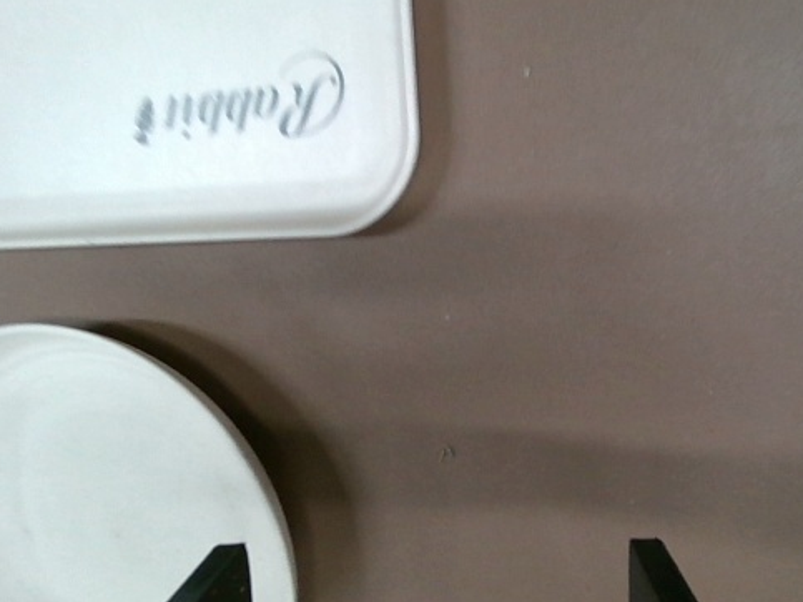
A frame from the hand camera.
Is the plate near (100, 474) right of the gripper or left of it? left
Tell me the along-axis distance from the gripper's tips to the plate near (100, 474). ~11.3cm
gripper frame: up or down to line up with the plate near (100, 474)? down
